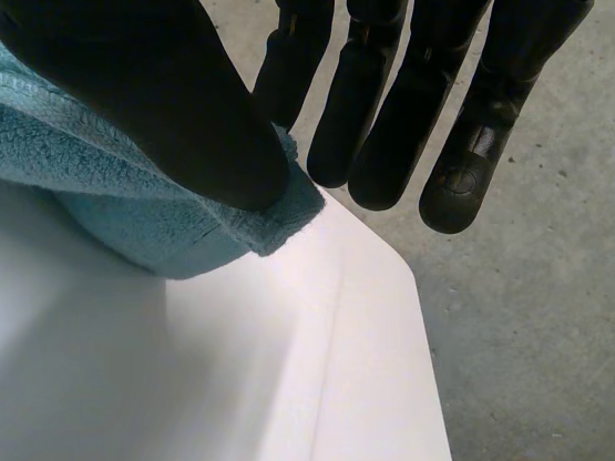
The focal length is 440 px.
I need the depth offset of the spot at pixel (532, 411) relative to the spot at pixel (520, 140), please. Answer in a sentence.
Answer:
It's 0.150 meters deeper.
I need the depth offset of the spot at pixel (258, 49) relative to the spot at pixel (267, 361), please. Answer in a sentence.
Answer:
It's 0.336 meters deeper.
I need the depth offset of the spot at pixel (449, 440) relative to the spot at pixel (426, 252), please. Answer in a sentence.
Answer:
It's 0.124 meters deeper.
how far the spot at pixel (426, 252) from the spot at pixel (258, 49)
Answer in a sentence.
Answer:
The distance is about 0.386 meters.
Determine whether the spot at pixel (498, 325) is positioned at a distance of less than 1 meter from the camera.
Answer:
yes
